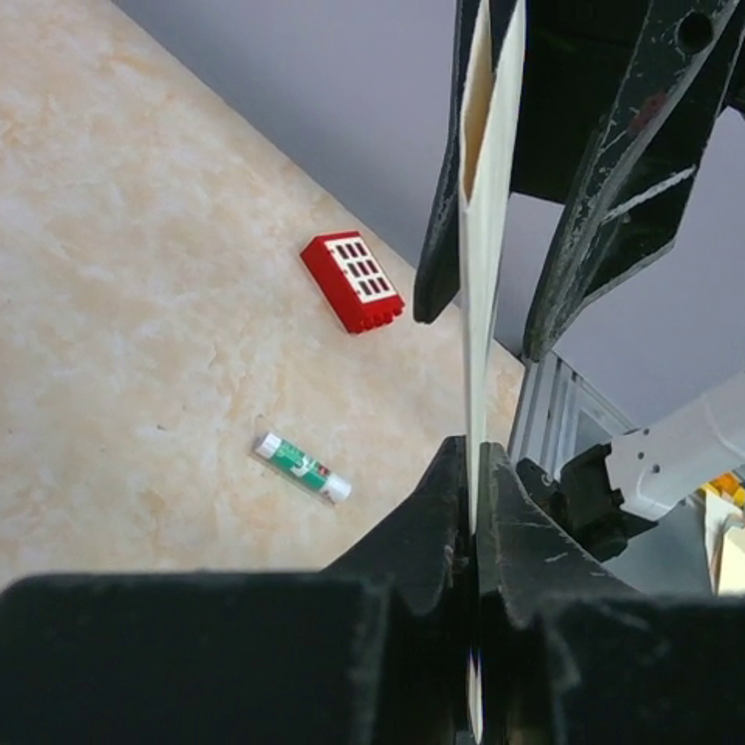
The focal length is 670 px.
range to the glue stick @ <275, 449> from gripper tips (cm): 41
